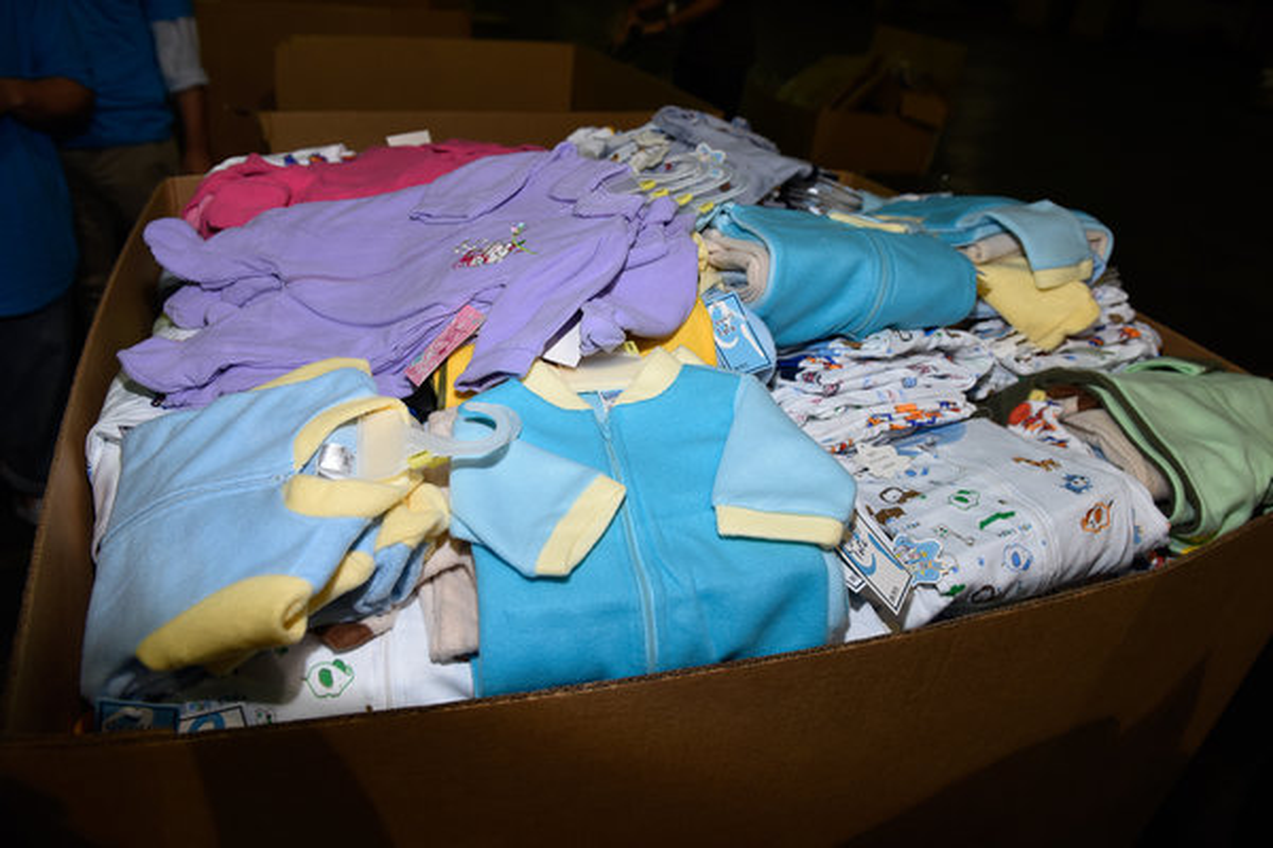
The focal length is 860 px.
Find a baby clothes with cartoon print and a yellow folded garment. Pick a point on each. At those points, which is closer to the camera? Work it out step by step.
Baby clothes with cartoon print: pixel (1006, 518), depth ≈ 59.0 cm
Yellow folded garment: pixel (1036, 302), depth ≈ 76.6 cm
Compare the depths: 59.0 < 76.6
Closer to the camera: baby clothes with cartoon print
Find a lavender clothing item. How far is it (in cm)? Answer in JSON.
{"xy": [421, 276], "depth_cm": 69.6}
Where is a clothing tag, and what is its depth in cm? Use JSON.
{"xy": [877, 562], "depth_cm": 54.4}
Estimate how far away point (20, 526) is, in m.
1.075
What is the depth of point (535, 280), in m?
0.641
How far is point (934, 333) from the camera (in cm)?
72.2
